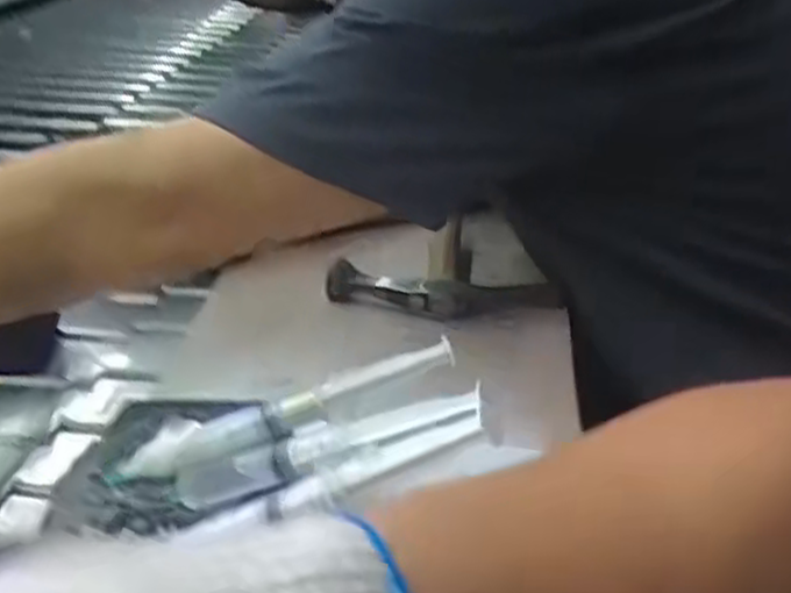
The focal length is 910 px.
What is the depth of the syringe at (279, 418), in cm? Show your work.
Edge pixels: (105, 475), (452, 353)
True size ≈ 16.9 cm
Size in pixels = √((452 - 105)² + (475 - 353)²) = 368 px
Distance = focal length · true size / size in pixels = 910 · 16.9 / 368 = 41.8 cm
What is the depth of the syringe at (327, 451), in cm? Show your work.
Edge pixels: (175, 496), (482, 401)
True size ≈ 13.2 cm
Size in pixels = √((482 - 175)² + (496 - 401)²) = 321 px
Distance = focal length · true size / size in pixels = 910 · 13.2 / 321 = 37.4 cm
